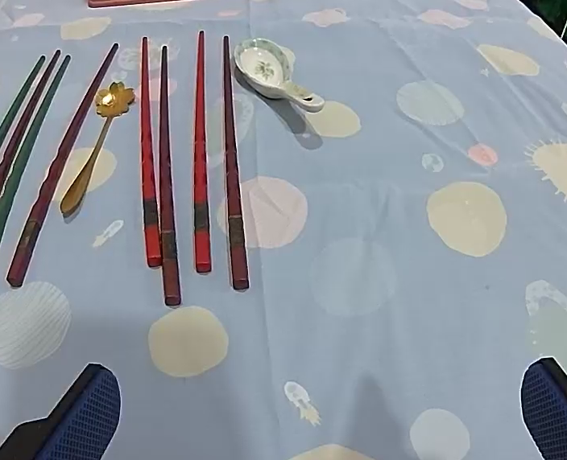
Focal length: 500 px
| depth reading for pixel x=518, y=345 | 0.200 metres |
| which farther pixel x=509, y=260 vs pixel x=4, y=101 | pixel x=4, y=101 |
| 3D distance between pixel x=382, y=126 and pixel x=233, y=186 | 0.104 metres |
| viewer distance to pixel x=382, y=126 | 0.303 metres |
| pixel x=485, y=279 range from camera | 0.224 metres |
